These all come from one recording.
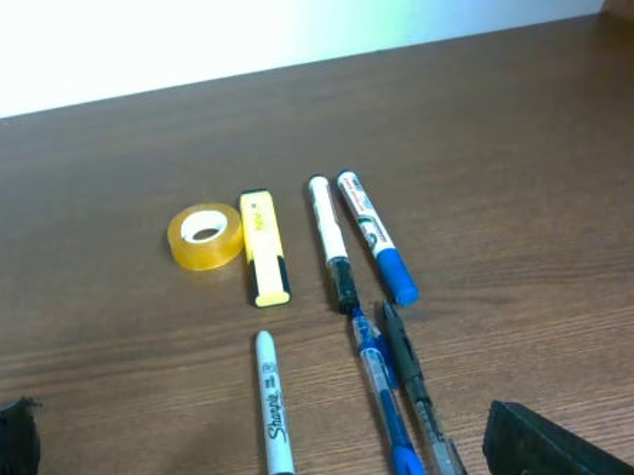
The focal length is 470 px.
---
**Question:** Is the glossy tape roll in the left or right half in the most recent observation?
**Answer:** Left

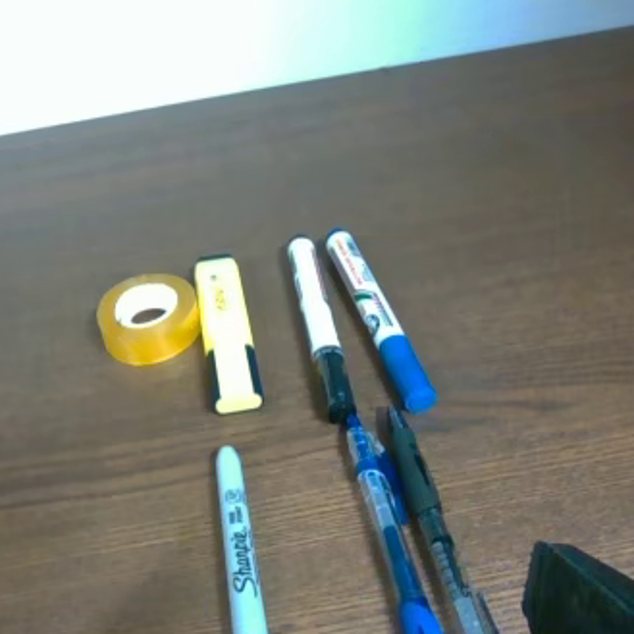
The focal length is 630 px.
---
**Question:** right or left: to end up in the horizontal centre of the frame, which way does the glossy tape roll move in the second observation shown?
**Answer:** Right

